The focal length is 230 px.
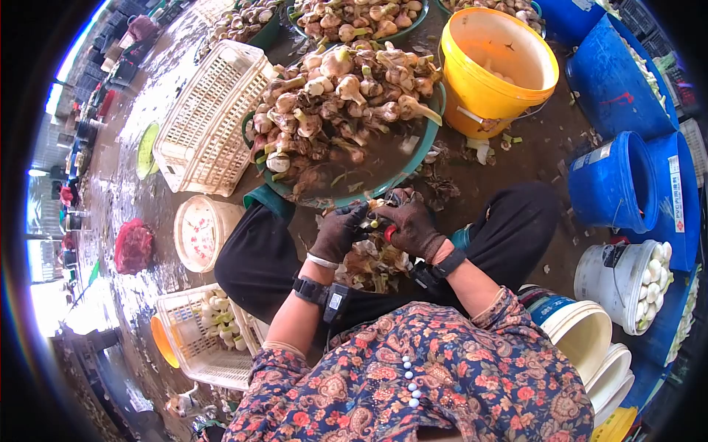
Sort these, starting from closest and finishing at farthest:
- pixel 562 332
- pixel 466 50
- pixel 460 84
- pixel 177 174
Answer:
pixel 562 332, pixel 460 84, pixel 466 50, pixel 177 174

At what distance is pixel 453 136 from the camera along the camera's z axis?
0.706 m

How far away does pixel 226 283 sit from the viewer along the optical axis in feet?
1.229

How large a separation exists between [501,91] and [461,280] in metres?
0.393

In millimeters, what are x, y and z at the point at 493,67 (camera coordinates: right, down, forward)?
(394, -510, 534)

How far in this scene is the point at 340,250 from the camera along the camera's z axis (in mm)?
381

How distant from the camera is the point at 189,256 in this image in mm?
621

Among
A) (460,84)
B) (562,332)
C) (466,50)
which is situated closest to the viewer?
(562,332)

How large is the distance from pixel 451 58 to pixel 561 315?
0.666m

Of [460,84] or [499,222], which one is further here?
[460,84]

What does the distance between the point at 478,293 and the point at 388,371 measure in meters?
0.215

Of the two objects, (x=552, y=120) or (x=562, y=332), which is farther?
(x=552, y=120)

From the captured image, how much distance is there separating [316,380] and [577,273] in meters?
0.955

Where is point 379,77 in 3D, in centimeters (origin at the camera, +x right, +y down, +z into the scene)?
(1.5, -36.3, 48.0)

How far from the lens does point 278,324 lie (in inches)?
12.68

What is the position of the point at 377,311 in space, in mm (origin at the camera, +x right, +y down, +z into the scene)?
(9, 169, 417)

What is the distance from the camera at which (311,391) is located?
0.565 feet

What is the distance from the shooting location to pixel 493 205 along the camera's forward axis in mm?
419

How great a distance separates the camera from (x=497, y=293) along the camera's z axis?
1.055 feet

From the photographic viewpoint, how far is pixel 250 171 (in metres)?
0.791

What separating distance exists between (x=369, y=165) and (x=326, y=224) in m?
0.262

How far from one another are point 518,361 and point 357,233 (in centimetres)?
33.9

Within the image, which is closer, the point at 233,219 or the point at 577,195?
the point at 577,195
